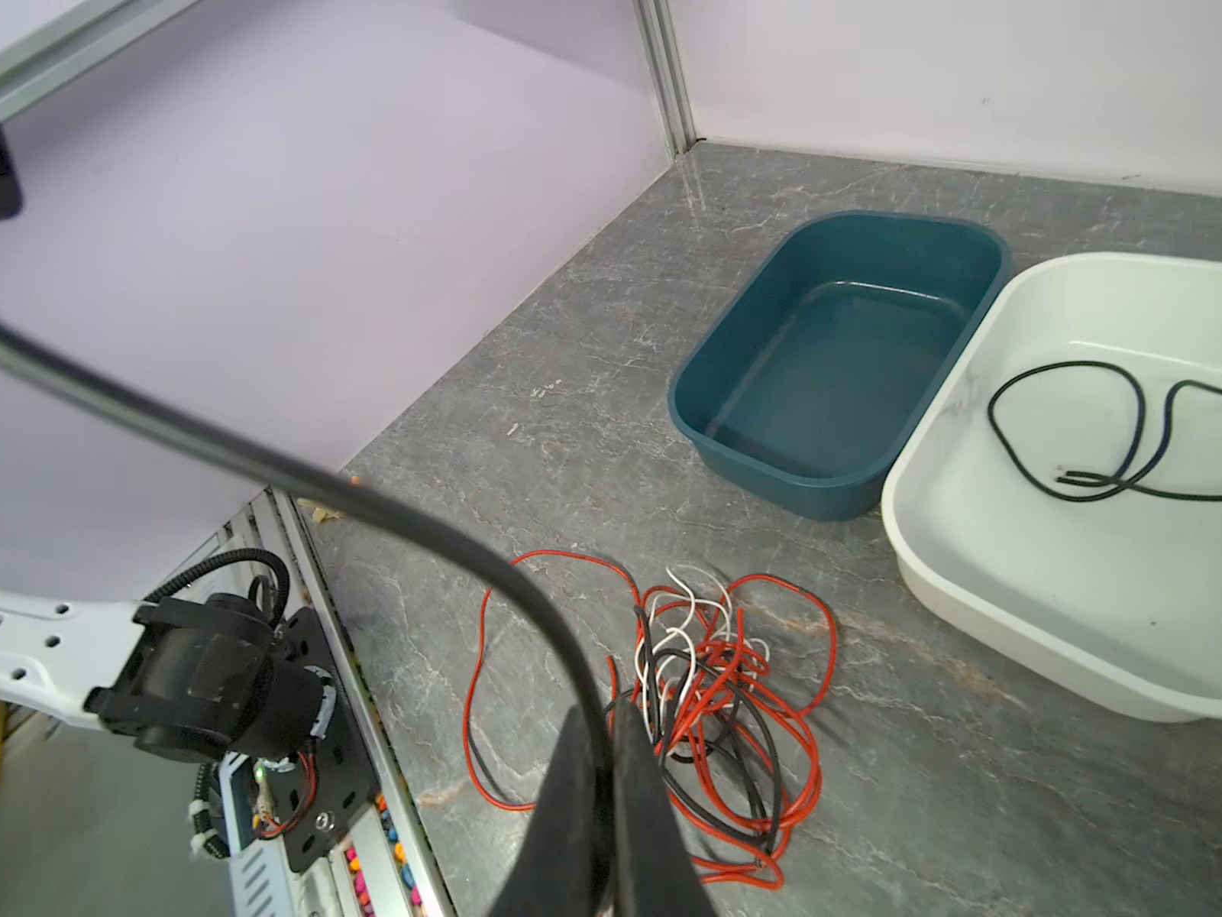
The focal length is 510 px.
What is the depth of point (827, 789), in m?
0.274
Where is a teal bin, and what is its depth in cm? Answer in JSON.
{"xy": [802, 390], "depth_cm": 42.3}
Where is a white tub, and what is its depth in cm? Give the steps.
Position in the image: (1158, 603)
Opposite edges: (1103, 253), (1103, 705)
Span in pixels = 705 - 253 = 452 px
Physical span ≈ 25.1 cm
Distance = focal length · physical span / span in pixels = 510 · 25.1 / 452 = 28.3 cm
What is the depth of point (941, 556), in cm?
31.4
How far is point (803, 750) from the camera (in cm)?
28.8
